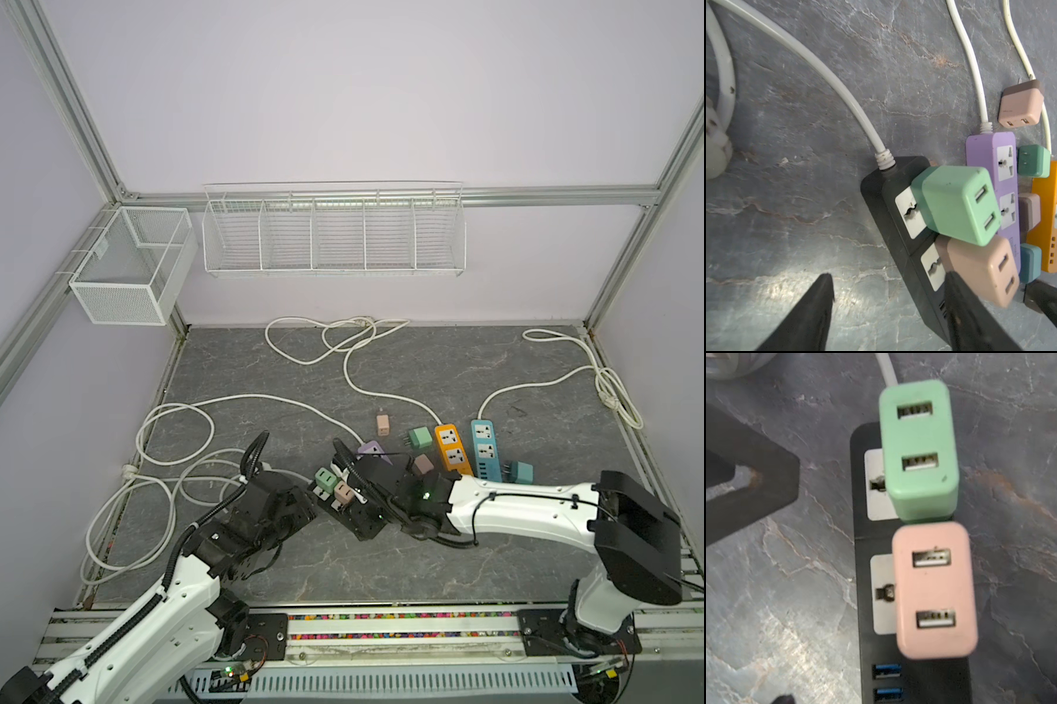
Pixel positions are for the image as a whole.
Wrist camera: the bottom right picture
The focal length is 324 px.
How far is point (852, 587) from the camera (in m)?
0.183
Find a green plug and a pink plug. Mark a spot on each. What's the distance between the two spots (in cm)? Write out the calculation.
Green plug: pixel (920, 452), depth ~ 11.2 cm
Pink plug: pixel (934, 591), depth ~ 10.4 cm
Offset in the image plane ~ 4.4 cm
Depth offset = 11.2 - 10.4 = 0.8 cm
Distance = sqrt(offset in the image plane**2 + depth offset**2) = sqrt(4.4**2 + 0.8**2) = 4.5 cm
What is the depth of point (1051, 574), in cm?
17.5
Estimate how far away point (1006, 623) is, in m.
0.173
